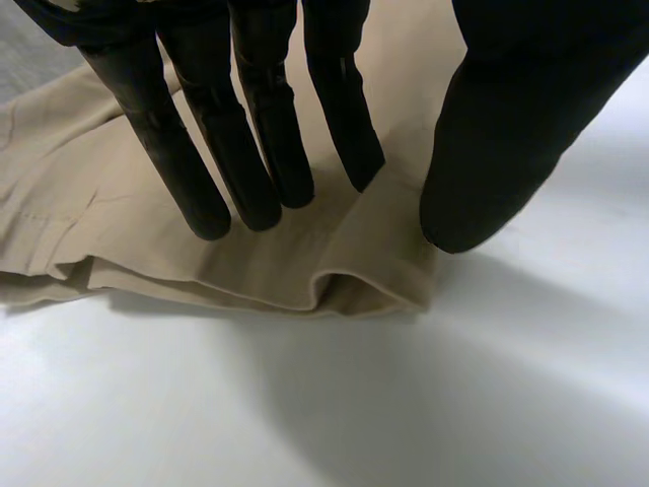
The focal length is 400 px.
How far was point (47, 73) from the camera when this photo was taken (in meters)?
0.648

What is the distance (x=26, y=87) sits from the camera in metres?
0.634

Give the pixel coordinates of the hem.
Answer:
(335, 264)

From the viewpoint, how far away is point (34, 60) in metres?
0.631

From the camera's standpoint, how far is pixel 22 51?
2.029 feet

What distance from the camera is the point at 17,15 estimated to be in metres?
0.605
